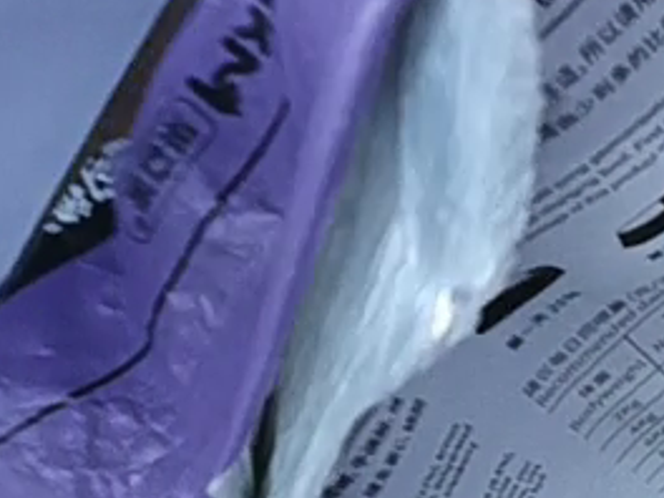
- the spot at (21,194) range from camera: 58.8 cm.
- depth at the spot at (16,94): 56.3 cm.
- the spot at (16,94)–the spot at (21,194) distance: 7.4 cm.
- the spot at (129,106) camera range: 56.2 cm.
